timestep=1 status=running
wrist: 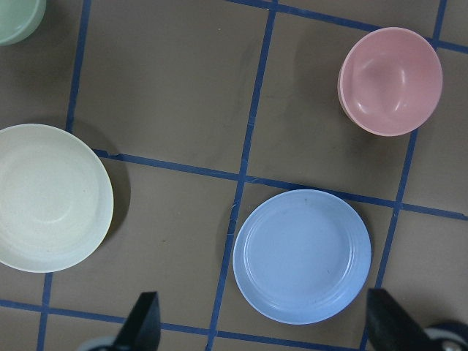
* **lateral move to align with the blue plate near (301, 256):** 0.086m to the right
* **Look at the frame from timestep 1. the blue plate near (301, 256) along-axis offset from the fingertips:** 0.341m
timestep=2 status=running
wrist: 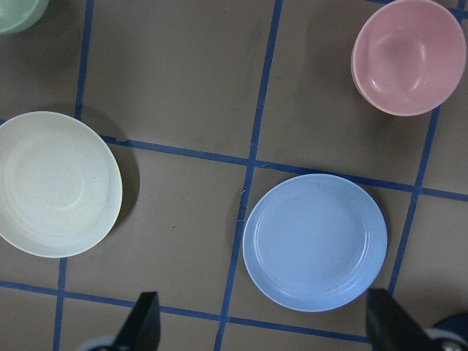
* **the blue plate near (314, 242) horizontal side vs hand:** Right
